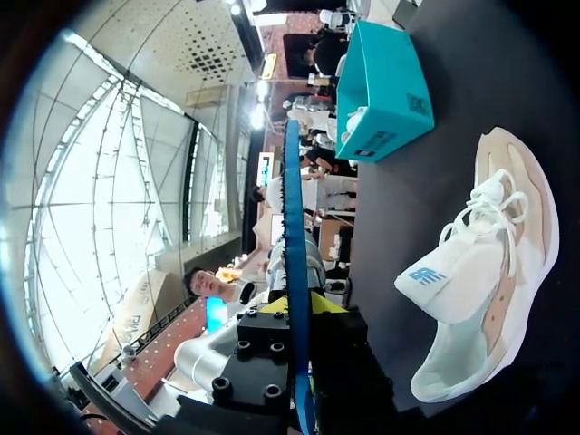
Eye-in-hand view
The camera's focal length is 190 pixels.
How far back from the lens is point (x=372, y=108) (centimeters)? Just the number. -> 26.3
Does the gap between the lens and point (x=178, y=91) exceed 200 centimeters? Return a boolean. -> True
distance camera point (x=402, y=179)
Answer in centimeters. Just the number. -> 41.7
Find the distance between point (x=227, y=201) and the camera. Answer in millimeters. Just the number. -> 6341
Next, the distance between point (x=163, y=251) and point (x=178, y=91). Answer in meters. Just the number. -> 4.754
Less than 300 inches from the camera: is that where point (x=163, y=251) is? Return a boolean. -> True
